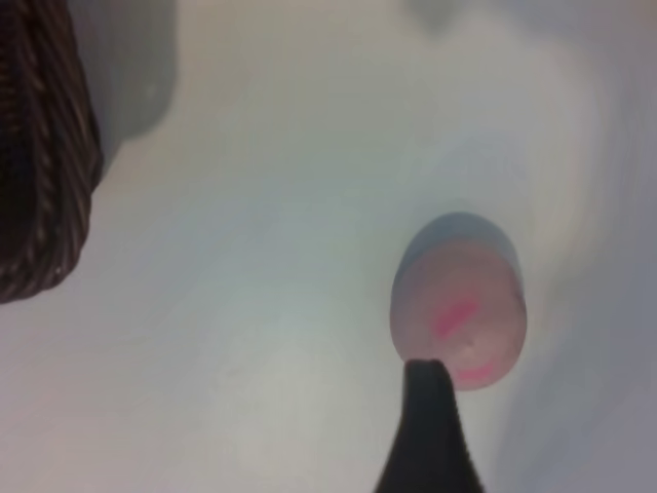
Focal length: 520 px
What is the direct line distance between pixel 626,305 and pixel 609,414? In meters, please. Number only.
0.061
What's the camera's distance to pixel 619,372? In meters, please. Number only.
0.285
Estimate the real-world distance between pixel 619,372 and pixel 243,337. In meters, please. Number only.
0.202
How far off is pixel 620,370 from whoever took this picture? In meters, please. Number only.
0.285
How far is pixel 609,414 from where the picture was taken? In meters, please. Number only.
0.288
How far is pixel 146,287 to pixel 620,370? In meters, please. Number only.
0.255
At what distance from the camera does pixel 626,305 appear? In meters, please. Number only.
0.280
